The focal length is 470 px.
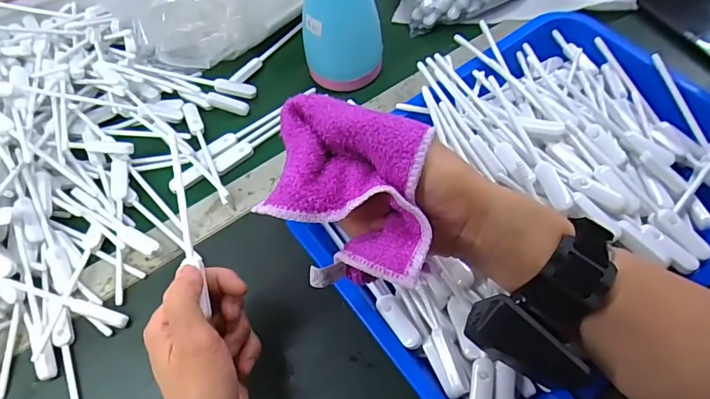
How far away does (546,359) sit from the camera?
0.281 m

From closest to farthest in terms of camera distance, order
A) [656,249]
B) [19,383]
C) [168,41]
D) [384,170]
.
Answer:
[384,170] → [656,249] → [19,383] → [168,41]

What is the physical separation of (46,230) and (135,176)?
0.090 m

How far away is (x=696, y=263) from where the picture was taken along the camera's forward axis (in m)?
0.338

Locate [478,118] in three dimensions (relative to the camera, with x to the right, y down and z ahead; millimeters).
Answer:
(106, -70, 408)

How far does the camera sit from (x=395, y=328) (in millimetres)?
345

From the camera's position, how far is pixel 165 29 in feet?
1.642

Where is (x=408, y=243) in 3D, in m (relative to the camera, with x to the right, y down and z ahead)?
(0.031, 0.025, 0.268)

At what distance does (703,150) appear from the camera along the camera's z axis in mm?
407

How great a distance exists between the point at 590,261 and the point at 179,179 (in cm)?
36.3

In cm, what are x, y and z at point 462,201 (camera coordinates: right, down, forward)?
(6.2, 0.1, 27.3)

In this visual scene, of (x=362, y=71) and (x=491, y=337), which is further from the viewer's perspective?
(x=362, y=71)

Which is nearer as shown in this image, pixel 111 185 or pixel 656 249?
pixel 656 249

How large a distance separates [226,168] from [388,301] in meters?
0.216

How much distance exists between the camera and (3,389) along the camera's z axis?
37.6cm

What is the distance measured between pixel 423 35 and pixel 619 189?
288 millimetres

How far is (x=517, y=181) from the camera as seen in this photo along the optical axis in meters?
0.365

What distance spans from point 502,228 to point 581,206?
11.9cm

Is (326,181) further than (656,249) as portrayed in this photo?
No

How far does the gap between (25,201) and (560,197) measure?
0.454 metres

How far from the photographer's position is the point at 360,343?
383 mm

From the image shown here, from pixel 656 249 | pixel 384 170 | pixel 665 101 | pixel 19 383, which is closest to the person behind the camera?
pixel 384 170

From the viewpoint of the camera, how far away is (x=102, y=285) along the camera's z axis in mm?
416
